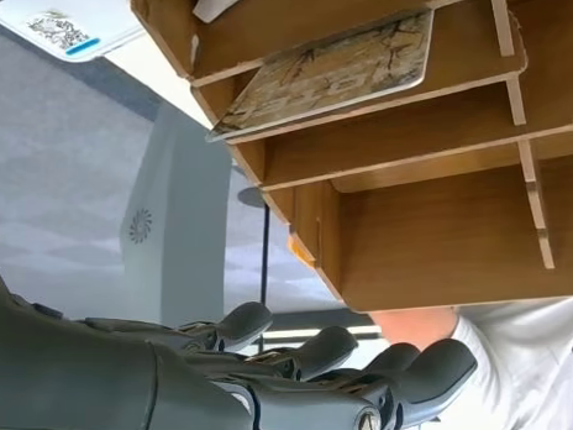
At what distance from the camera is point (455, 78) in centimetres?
15.6

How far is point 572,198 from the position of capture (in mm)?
216

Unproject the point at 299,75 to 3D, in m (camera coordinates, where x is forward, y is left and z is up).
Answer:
(0.146, -0.004, 0.037)

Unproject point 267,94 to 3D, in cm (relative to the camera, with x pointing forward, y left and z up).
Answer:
(14.4, 0.5, 3.1)

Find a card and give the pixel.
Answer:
(331, 72)

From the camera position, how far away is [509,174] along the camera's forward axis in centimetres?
23.0

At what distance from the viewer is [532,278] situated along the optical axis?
0.214m

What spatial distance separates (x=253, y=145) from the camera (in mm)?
208

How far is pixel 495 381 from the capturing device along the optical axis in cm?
67.3

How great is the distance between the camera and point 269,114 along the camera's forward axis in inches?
5.14

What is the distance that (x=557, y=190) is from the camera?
0.219m
